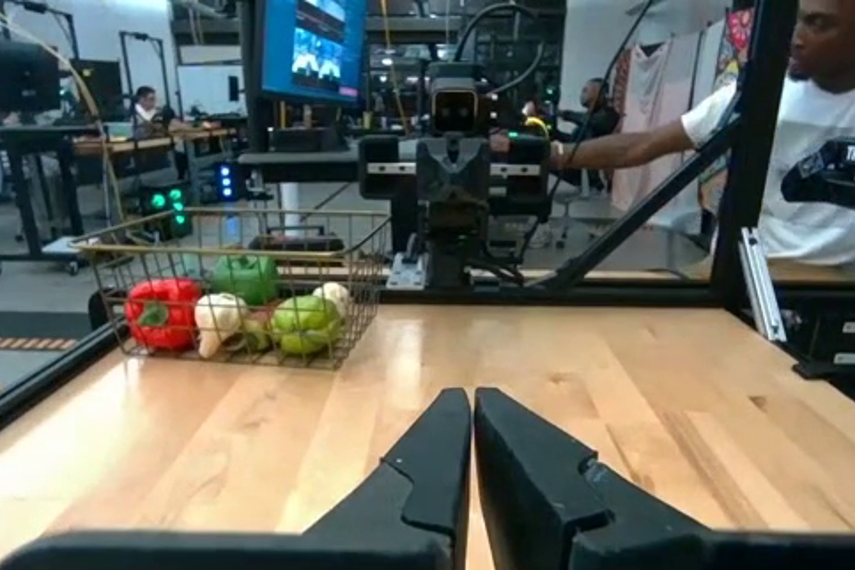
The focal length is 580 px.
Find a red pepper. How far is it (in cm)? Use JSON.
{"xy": [163, 298], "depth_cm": 59.2}
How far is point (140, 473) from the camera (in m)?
0.407
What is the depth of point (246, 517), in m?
0.361
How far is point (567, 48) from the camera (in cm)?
495.6
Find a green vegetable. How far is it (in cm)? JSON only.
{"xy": [305, 317], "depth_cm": 57.9}
